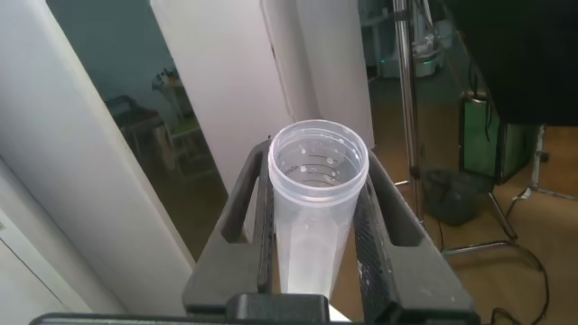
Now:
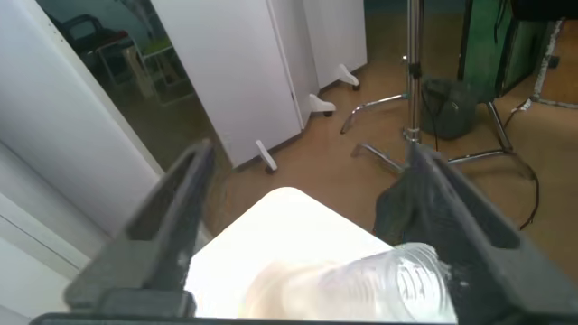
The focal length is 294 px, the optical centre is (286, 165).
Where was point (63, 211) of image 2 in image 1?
[97, 290]
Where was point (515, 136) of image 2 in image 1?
[518, 225]
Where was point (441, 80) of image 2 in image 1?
[442, 171]
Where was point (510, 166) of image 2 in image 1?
[516, 255]
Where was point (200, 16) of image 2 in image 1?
[231, 116]
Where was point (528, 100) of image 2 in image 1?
[528, 189]
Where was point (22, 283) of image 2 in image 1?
out of view
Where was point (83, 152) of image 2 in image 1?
[123, 235]
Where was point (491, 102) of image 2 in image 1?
[491, 192]
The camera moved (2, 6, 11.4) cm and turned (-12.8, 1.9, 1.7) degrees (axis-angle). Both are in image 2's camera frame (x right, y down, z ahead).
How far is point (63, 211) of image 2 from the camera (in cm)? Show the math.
Same point in image 1: (97, 290)
Lens distortion: small
Corrected for the turn = (97, 290) rotated by (12.8, -1.9, -1.7) degrees = (99, 225)
Disparity in x = 99 − 63 = 36 px
Pixels from centre = 99 − 286 = -187 px
Depth = (focal length × move right − pixels from centre × move ahead) ÷ disparity = (294 × 2 − (-187) × 11.4) ÷ 36 = (588 − (-2131.8)) ÷ 36 = 2719.8 ÷ 36 = 75.6 cm
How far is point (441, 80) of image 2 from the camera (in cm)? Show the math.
Same point in image 1: (442, 171)
Lens distortion: small
Corrected for the turn = (442, 171) rotated by (12.8, -1.9, -1.7) degrees = (432, 100)
Disparity in y = 100 − 80 = 20 px
Pixels from centre = 100 − 165 = -65 px
Depth = (focal length × move down − pixels from centre × move ahead) ÷ disparity = (294 × 6 − (-65) × 11.4) ÷ 20 = (1764 − (-741)) ÷ 20 = 2505 ÷ 20 = 125.2 cm
